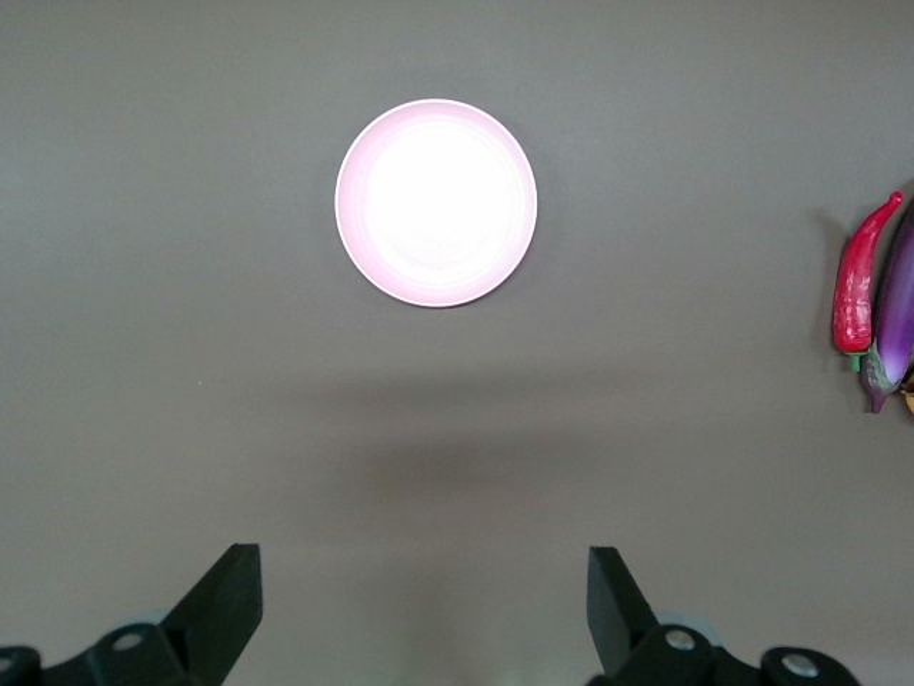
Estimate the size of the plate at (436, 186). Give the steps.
True size ≈ 20.4 cm
Edge pixels: (436, 99), (436, 306)
Size in pixels = 306 - 99 = 207 px
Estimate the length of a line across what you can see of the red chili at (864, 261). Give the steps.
True size ≈ 13.9 cm
Edge pixels: (844, 351), (876, 210)
Size in pixels = √((876 - 844)² + (351 - 210)²) = 145 px
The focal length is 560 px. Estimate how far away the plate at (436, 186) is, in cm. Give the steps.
Distance from the camera = focal length × true size / size in pixels = 560 × 20.4 / 207 = 55.2 cm
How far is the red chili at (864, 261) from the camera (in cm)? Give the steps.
Distance from the camera = focal length × true size / size in pixels = 560 × 13.9 / 145 = 53.7 cm
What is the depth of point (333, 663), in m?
0.66
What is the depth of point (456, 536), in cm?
62.6
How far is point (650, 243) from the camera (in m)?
0.57
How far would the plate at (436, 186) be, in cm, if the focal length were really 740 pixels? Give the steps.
Distance from the camera = focal length × true size / size in pixels = 740 × 20.4 / 207 = 72.9 cm
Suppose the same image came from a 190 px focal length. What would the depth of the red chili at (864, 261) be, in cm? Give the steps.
Distance from the camera = focal length × true size / size in pixels = 190 × 13.9 / 145 = 18.2 cm
